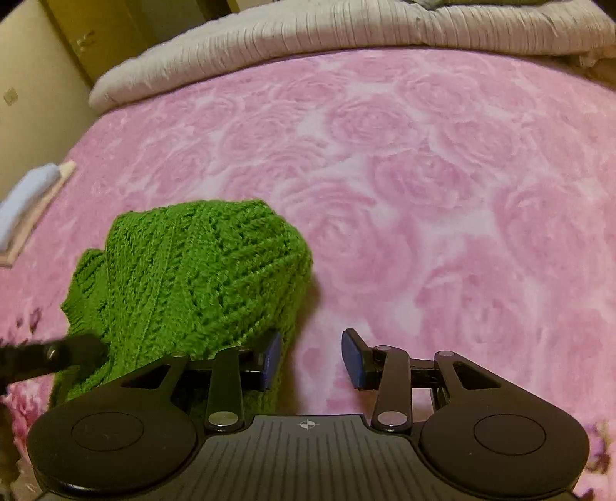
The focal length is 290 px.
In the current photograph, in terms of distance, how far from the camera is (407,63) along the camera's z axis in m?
0.392

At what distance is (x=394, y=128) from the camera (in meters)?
0.296

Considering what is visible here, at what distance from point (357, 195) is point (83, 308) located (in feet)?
0.857

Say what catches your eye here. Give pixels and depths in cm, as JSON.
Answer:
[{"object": "garment", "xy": [192, 278], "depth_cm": 13.8}]

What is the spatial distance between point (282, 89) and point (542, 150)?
40.7 centimetres

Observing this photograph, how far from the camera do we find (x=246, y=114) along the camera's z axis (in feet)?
1.317

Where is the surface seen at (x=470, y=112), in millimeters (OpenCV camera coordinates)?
(208, -200, 287)

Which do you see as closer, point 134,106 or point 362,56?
point 362,56

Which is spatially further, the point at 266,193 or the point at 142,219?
the point at 266,193

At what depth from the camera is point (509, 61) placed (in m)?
0.351

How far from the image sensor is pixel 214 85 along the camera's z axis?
1.758 ft

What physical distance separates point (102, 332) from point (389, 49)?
2.099 ft

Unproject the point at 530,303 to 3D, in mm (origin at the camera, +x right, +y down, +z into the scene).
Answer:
(153, 24, 153)

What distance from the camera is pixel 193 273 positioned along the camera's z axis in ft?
0.457

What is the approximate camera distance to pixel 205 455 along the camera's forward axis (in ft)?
0.147

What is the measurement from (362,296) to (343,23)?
1.855ft

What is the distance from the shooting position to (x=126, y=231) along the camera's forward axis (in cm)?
16.5
